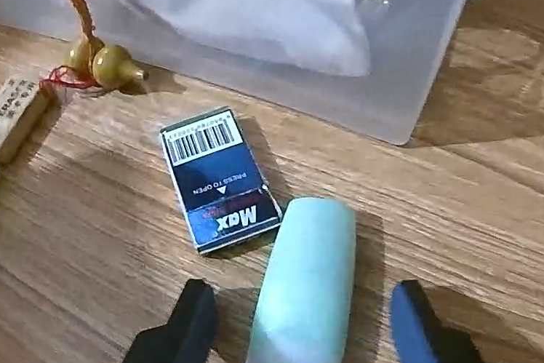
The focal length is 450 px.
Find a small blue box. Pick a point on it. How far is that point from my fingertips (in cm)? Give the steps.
Where the fingertips would meet: pixel (304, 306), depth ≈ 12.9 cm
Small blue box: pixel (228, 201), depth ≈ 13.6 cm
Ahead = object depth − fingertip depth = 13.6 − 12.9 = 0.7 cm
Right of the fingertips ≈ -2.3 cm
Down from the fingertips ≈ -3.1 cm
Total distance = √(ahead² + right² + down²) = √(0.7² + (-2.3)² + (-3.1)²) = 3.9 cm
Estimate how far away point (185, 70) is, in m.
0.169
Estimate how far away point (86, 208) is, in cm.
14.2
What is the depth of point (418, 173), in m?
0.149
